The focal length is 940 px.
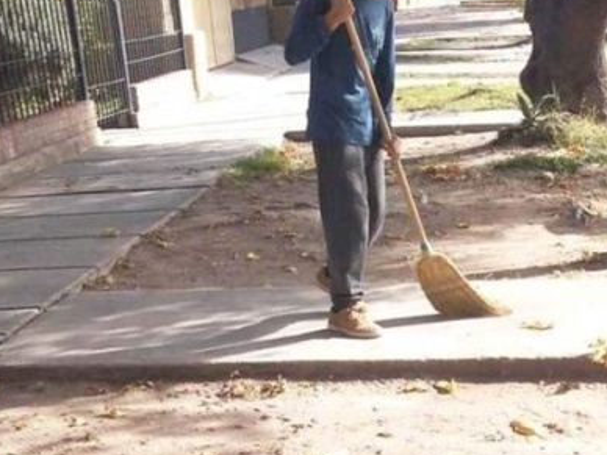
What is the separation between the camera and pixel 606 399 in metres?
3.53

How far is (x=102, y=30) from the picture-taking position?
32.6ft

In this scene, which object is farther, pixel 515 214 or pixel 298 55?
pixel 515 214

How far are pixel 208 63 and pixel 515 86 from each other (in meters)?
4.98

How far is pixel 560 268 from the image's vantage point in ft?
16.7

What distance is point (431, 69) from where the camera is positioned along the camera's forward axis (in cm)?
1484

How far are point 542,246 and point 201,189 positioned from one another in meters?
2.75

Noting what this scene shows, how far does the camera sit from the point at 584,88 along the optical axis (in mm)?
8196

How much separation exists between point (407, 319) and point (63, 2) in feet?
19.7

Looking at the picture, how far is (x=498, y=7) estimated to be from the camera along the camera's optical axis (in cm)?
2972

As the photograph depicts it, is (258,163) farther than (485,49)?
No

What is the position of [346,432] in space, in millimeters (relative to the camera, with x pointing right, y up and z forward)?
(157, -745, 3404)

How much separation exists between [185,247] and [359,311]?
202cm

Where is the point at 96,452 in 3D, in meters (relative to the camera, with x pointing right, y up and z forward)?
(-0.74, -0.81, 3.39)

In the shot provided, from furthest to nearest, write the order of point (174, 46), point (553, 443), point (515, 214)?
point (174, 46)
point (515, 214)
point (553, 443)

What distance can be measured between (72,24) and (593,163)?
4987 mm

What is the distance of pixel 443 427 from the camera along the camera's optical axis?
3.38m

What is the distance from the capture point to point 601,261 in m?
5.12

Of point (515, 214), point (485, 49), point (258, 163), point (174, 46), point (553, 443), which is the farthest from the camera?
point (485, 49)

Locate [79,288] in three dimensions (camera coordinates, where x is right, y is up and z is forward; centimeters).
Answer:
(-120, -33, 505)

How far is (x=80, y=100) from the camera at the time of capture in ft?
30.0

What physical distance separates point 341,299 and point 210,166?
4032 mm

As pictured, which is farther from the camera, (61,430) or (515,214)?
(515,214)
